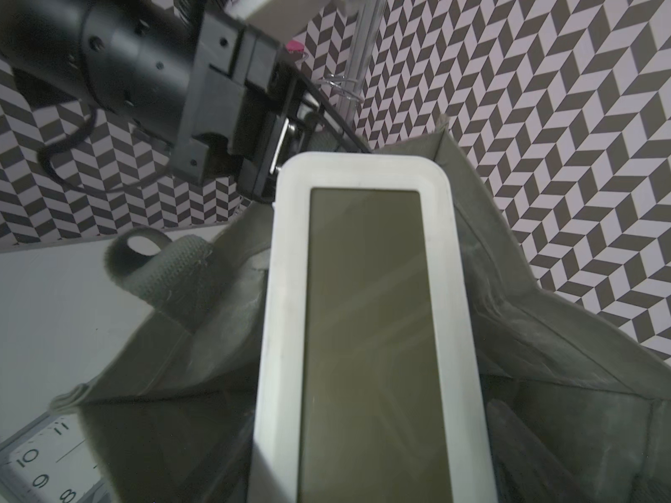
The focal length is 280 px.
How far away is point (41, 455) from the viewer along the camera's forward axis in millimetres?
285

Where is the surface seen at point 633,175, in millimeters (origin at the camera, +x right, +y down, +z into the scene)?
(312, -74, 282)

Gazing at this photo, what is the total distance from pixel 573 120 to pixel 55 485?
0.643 m

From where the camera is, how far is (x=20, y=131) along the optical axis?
39.8 centimetres

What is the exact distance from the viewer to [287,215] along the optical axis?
87mm

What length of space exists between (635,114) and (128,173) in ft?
2.261

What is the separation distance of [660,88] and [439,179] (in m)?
0.348

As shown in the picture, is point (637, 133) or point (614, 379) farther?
point (637, 133)

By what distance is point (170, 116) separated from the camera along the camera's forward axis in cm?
13.2

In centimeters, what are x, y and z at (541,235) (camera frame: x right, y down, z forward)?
(26.9, -1.9, 35.5)

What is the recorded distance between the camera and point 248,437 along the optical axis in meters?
0.075

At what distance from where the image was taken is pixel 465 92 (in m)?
0.412

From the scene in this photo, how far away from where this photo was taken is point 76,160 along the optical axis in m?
0.448

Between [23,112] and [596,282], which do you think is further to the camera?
[23,112]

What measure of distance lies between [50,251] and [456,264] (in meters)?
0.628

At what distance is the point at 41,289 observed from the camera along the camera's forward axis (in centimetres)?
43.1
